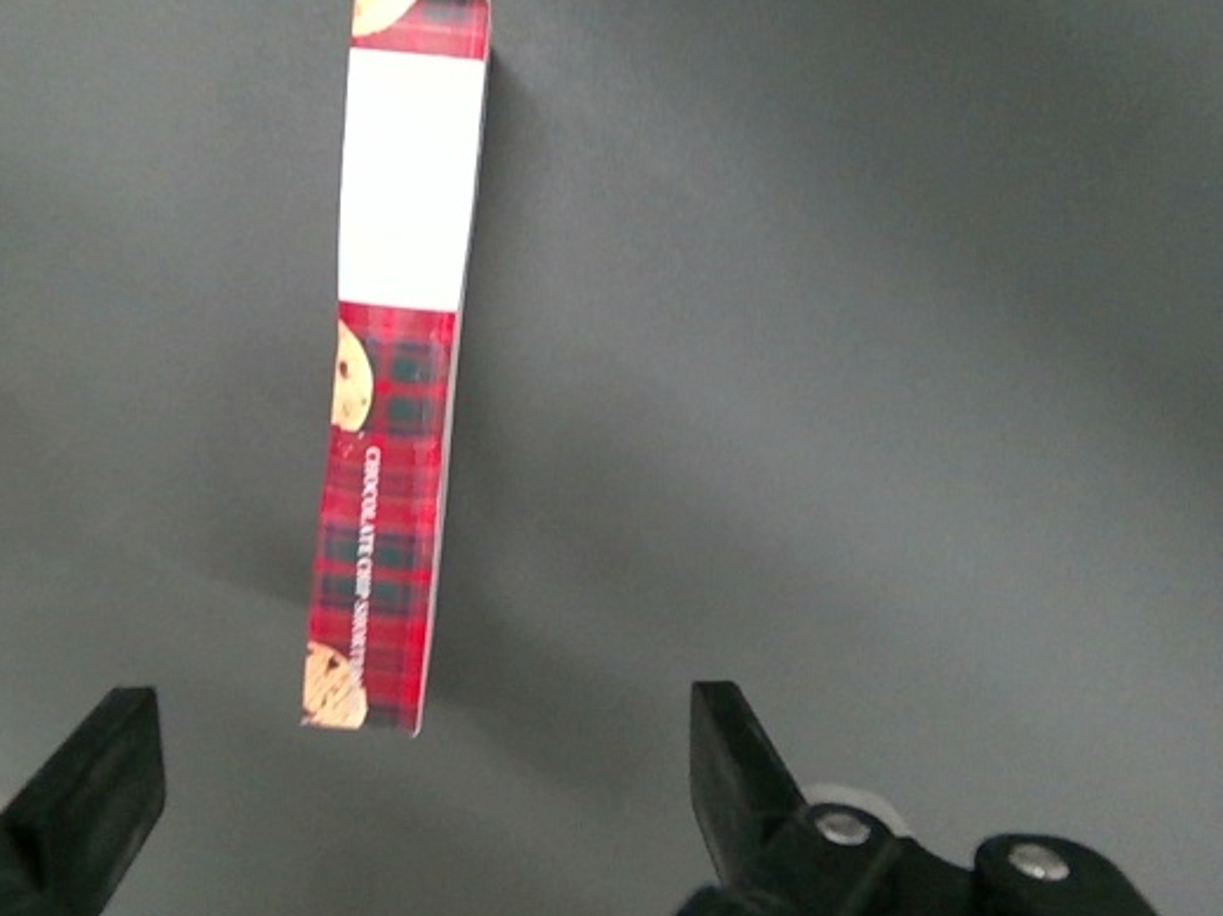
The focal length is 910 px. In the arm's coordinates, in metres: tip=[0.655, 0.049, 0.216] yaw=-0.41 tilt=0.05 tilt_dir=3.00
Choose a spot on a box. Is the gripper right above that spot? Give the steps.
Box: pixel (397, 358)
Going straight down, the gripper lands at: (477, 432)
Error right in the image ≈ -0.019 m
Error up in the image ≈ 0.043 m
Image right, in the arm's axes = (cos(yaw), sin(yaw)) = (cos(-0.41), sin(-0.41)) = (0.917, -0.399)
Image up, in the arm's axes = (-sin(yaw), cos(yaw)) = (0.399, 0.917)
Move = error right * image right + error up * image up = -0.019 * (0.917, -0.399) + 0.043 * (0.399, 0.917) = (0.000, 0.047) m
Target = tip + move = (0.655, 0.049) + (0.000, 0.047) = (0.655, 0.096) m
Distance to move = sqrt(0.000^2 + 0.047^2) = 0.047 m
Lined up (within 0.02 m)? 0.047 >= 0.02, so no
